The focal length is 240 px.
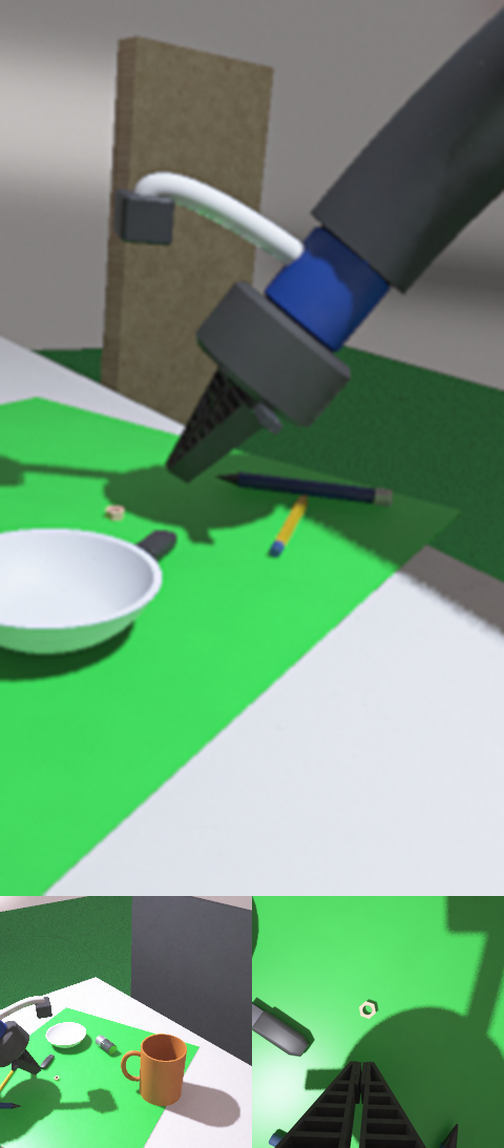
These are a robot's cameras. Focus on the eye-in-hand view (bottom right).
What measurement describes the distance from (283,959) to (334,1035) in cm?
5.8

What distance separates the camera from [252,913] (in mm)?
149

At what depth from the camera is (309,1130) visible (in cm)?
9.8

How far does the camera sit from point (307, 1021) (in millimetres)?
153

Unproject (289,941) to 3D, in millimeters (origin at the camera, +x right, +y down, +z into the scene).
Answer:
(-56, -51, 151)

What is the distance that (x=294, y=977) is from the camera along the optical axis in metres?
0.152

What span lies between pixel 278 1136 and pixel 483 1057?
141 millimetres

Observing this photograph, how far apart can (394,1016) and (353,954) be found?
48mm

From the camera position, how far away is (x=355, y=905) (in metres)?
0.154

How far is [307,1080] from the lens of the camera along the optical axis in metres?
0.153

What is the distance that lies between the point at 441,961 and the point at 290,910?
10.2cm

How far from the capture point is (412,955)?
157 millimetres

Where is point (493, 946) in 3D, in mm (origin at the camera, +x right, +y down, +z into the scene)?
(77, -50, 161)

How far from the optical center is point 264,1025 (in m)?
0.141

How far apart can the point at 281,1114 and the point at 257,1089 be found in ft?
0.072

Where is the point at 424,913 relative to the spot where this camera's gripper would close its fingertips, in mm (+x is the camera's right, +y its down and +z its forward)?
(38, -97, 30)

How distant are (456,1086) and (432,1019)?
0.047 meters

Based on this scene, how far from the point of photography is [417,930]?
0.157 m

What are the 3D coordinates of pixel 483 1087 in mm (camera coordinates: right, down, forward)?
(70, 44, 162)
